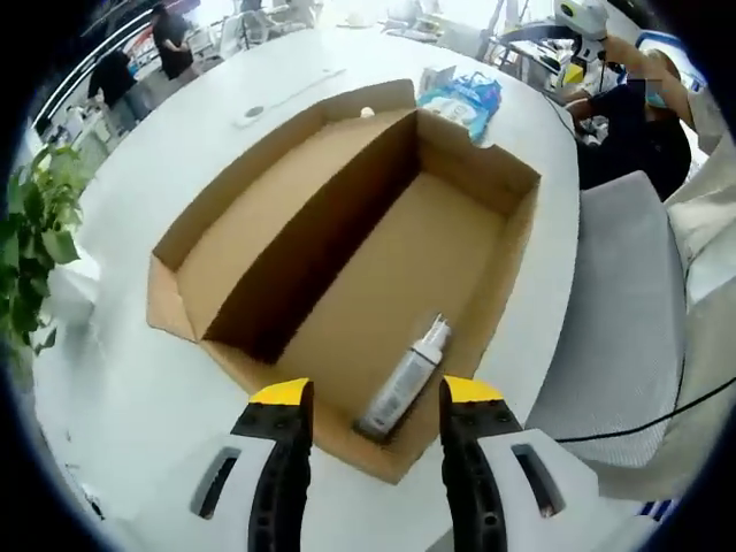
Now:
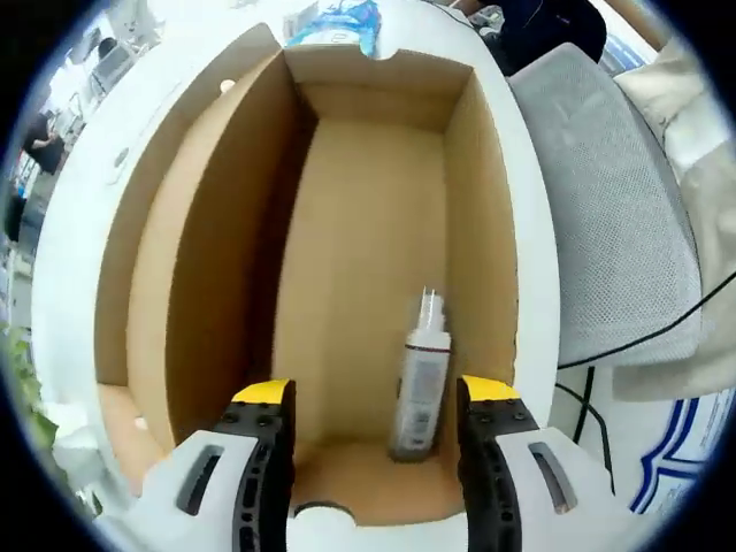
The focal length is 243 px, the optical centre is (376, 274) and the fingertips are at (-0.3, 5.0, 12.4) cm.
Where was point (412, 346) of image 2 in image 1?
[414, 349]
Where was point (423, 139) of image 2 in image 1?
[488, 216]
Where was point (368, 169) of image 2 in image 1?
[439, 222]
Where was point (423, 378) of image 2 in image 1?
[410, 375]
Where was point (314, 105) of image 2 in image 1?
[422, 157]
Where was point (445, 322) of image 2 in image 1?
[443, 345]
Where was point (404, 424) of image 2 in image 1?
[377, 403]
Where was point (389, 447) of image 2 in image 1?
[356, 418]
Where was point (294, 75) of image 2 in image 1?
[417, 129]
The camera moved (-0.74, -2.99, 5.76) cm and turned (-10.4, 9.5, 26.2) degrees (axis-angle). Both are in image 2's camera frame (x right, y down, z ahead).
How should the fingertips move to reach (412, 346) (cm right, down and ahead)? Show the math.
In image 1: (414, 349)
Lens distortion: small
Corrected for the turn = (414, 349) rotated by (10.4, -9.5, -26.2) degrees = (392, 289)
Shift in y = 289 - 346 = -57 px
Pixels from centre = 289 - 274 = 15 px
Depth = (focal length * move down - pixels from centre * move ahead) / shift = (243 * (-2.99) - 15 * 5.76) / (-57) = (-726.57 - 86.4) / (-57) = -812.97 / (-57) = 14.3 cm
Right of the camera: about 2.2 cm
Down from the camera: about 4.4 cm
From the fingertips = (right, down, depth) - fingertips = (2.2, 4.4, 14.3) - (-0.3, 5.0, 12.4) = (2.5, -0.6, 1.9) cm
Between the fingers? no
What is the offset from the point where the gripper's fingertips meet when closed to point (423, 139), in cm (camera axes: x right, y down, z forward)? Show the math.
In image 1: (488, 216)
Lens distortion: too large to triangulate
Depth by eye: about 20.9 cm
Right of the camera: about 4.6 cm
Down from the camera: about -13.2 cm
From the fingertips = (right, down, depth) - fingertips = (4.6, -13.2, 20.9) - (-0.3, 5.0, 12.4) = (4.9, -18.2, 8.5) cm
Between the fingers? no
